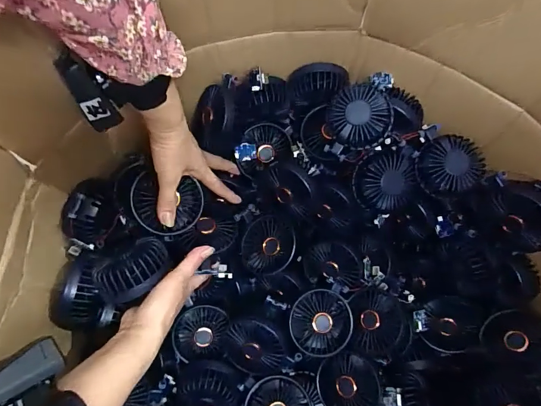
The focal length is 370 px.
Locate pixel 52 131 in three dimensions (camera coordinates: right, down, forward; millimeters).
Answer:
(-237, -77, 400)

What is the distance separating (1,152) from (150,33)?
0.656 ft

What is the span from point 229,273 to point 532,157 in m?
0.424

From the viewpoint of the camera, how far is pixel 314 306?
515 millimetres

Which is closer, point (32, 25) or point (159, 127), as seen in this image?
point (32, 25)

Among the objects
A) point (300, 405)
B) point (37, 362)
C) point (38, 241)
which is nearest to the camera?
point (37, 362)

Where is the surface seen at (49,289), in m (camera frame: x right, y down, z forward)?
(-0.281, 0.109, 0.468)

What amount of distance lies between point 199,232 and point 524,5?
43.3 centimetres

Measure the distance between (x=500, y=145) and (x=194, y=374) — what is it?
1.684 feet

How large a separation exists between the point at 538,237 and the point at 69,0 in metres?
0.541

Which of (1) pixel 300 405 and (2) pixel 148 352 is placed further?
(1) pixel 300 405

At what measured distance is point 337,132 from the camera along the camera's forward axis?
1.609 ft

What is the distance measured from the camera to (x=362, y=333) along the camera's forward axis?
521 mm

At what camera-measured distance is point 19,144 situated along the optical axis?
37.2cm

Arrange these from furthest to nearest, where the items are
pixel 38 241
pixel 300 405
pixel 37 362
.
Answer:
pixel 300 405 → pixel 38 241 → pixel 37 362

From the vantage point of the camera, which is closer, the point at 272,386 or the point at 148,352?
the point at 148,352

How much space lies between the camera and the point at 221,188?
0.510 m

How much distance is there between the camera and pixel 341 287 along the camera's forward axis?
0.530 meters

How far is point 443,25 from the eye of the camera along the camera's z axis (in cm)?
41.6

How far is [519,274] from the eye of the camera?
514 mm

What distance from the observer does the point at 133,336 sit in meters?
0.377

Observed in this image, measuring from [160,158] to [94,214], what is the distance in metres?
0.138

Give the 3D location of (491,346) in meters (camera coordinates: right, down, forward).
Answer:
(0.309, 0.201, 0.518)
